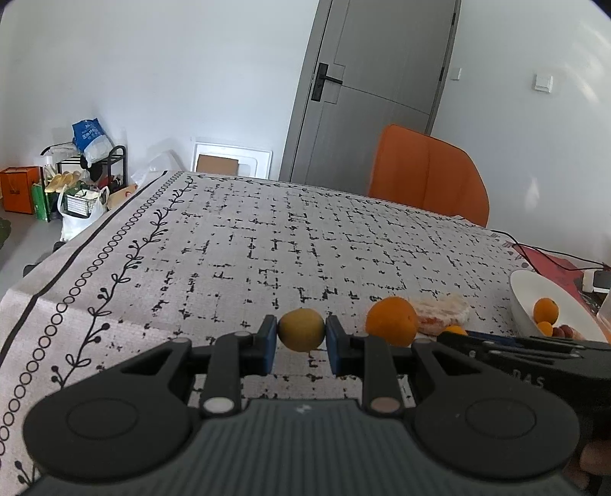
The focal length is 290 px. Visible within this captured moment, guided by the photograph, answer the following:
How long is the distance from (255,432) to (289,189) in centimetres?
43.0

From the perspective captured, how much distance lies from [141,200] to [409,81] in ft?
5.547

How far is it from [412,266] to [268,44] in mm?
1523

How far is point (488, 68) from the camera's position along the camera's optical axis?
0.990 meters

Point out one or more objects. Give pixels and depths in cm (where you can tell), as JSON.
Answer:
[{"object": "black cable", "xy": [552, 256]}, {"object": "small yellow-green fruit", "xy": [301, 329], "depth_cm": 13.6}]

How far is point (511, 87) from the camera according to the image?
0.868 m

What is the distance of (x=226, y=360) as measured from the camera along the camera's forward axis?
0.081 m

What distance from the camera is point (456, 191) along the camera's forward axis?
2.613 feet

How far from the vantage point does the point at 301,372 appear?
0.556 ft

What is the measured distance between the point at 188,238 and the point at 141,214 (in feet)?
0.254

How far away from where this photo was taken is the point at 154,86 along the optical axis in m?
1.271

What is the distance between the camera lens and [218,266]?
9.34 inches

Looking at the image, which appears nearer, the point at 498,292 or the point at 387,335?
the point at 387,335

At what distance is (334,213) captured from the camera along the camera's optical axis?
15.77 inches

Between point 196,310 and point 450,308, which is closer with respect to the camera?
point 196,310

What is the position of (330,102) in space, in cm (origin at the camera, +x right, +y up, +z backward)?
(15.8, 86.7, -145.0)

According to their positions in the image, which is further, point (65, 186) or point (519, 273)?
point (65, 186)

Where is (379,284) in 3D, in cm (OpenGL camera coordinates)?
(7.4, -2.8, -26.8)
